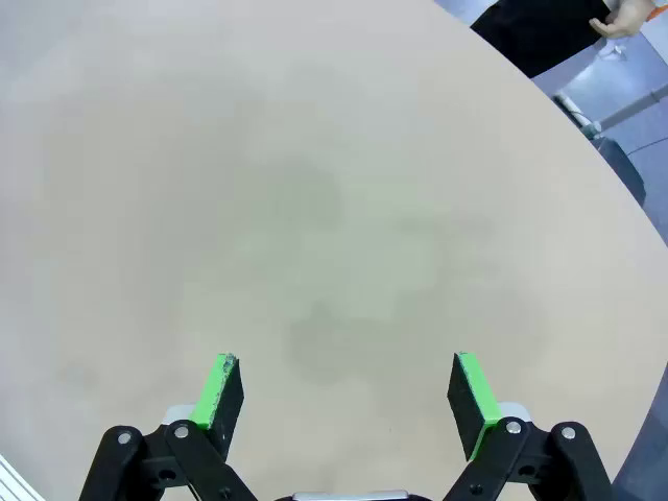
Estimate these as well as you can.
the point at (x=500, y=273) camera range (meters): 0.284
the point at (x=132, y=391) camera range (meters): 0.229
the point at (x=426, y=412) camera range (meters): 0.261
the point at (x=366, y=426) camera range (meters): 0.253
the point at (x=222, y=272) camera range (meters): 0.250
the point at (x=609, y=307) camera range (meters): 0.303
